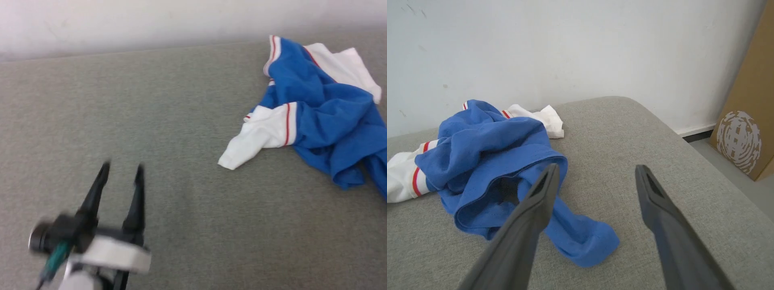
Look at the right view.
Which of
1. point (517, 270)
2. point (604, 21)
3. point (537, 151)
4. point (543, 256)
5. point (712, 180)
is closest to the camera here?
point (517, 270)

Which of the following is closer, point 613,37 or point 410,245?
point 410,245

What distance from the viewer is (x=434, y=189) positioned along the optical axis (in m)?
0.254

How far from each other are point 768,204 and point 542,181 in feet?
2.555

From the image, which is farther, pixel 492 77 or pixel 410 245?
pixel 492 77

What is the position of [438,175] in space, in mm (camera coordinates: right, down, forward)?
(-149, 32, 220)

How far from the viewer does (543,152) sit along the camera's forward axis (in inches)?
9.20

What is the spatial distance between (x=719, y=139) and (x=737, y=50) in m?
0.321

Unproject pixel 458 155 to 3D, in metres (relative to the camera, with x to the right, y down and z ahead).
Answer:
(-0.128, 0.011, 0.219)

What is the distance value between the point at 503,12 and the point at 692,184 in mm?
494

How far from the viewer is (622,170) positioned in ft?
0.909

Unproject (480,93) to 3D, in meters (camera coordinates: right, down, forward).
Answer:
(-0.254, -0.130, 0.526)

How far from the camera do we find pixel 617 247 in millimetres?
200

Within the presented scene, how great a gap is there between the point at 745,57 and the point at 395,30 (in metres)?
0.899

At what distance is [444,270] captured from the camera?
0.197m

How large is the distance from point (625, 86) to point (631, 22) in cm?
17.0

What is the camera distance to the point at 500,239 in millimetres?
67

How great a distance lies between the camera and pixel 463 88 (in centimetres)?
50.9

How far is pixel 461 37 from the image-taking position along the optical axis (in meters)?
0.444

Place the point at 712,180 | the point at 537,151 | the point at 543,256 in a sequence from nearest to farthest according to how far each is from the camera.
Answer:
the point at 543,256 < the point at 537,151 < the point at 712,180

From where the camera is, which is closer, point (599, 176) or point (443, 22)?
point (599, 176)

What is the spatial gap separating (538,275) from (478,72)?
473 mm

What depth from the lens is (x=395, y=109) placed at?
1.654 feet
